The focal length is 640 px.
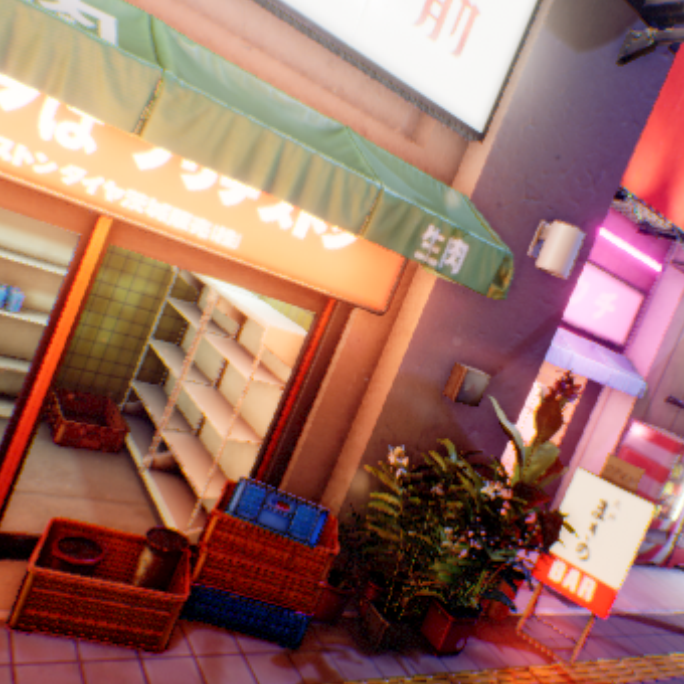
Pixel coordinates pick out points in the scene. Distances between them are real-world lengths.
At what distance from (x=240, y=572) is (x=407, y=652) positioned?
160 centimetres

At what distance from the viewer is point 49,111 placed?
149 inches

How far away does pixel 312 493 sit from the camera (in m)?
5.55

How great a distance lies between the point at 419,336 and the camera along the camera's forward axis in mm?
5211

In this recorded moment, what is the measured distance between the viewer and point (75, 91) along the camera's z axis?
9.70ft

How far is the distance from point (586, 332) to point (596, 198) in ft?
14.8

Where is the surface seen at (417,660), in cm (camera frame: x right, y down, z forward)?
(62, 252, 517)

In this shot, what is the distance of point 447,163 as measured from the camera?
5162 millimetres

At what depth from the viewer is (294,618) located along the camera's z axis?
476 cm

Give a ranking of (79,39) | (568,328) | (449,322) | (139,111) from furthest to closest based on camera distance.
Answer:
(568,328), (449,322), (139,111), (79,39)

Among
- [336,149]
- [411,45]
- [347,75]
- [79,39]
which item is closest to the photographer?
[79,39]

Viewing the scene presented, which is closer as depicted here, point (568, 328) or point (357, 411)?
point (357, 411)

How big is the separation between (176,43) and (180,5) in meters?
0.41

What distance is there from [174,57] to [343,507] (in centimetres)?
358

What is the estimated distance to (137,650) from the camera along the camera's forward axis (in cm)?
422

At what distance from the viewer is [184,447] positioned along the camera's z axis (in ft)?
20.7

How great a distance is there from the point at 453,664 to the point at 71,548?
121 inches

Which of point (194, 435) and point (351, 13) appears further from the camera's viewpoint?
point (194, 435)

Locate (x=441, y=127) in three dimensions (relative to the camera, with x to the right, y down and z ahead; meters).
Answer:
(0.81, -1.72, 5.03)

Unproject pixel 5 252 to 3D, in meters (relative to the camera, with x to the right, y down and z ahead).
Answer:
(-3.12, -0.86, 6.43)

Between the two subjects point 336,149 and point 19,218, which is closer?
point 336,149

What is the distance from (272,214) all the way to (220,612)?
2.81m

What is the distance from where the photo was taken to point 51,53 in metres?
2.87
